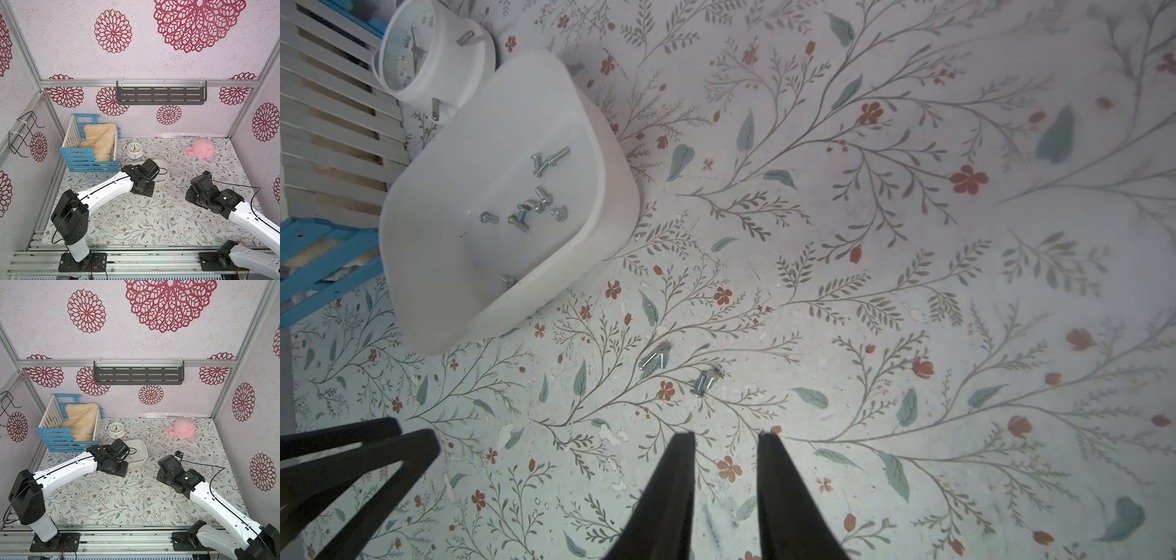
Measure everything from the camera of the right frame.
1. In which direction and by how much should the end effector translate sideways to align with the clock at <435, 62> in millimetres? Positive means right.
-286
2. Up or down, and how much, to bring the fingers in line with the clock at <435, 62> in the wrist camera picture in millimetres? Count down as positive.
-124
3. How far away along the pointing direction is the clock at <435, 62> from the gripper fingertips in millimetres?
294
